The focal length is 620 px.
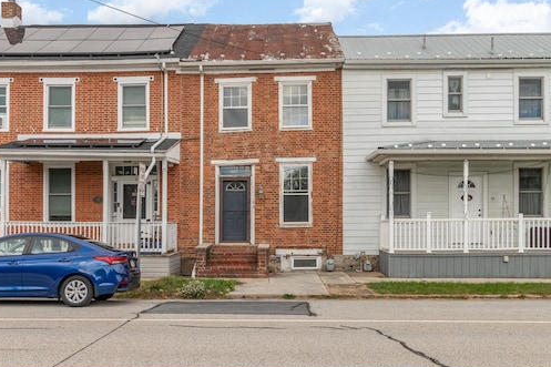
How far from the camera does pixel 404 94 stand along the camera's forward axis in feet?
61.6

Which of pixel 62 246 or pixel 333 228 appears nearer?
pixel 62 246

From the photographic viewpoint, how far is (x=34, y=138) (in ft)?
61.3

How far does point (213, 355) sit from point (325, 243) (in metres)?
11.3

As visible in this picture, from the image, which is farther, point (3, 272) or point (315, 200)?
point (315, 200)

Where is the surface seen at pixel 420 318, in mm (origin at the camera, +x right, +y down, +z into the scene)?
(2471, 2303, 10730)

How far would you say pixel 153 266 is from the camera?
1711 cm

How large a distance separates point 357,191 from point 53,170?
9312mm

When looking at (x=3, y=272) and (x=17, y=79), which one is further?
(x=17, y=79)

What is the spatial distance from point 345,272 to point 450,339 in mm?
9589

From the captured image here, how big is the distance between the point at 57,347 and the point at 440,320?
611 cm

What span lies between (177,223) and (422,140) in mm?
7755

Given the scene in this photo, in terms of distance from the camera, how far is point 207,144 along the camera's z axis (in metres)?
18.9

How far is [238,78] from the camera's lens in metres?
18.8

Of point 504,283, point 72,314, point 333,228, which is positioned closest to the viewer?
point 72,314

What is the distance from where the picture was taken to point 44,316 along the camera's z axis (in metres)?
10.7

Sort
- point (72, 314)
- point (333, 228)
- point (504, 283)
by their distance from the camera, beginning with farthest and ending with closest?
point (333, 228) > point (504, 283) > point (72, 314)

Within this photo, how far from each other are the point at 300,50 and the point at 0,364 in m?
14.3

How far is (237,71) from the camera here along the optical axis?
18.8 metres

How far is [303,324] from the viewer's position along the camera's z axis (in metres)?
10.1

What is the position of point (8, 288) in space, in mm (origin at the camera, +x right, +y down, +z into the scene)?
(-5222, 2059, 11971)

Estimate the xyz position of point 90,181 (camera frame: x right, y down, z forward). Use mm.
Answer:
(-5643, -67, 18711)

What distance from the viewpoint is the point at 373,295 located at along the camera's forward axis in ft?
44.8
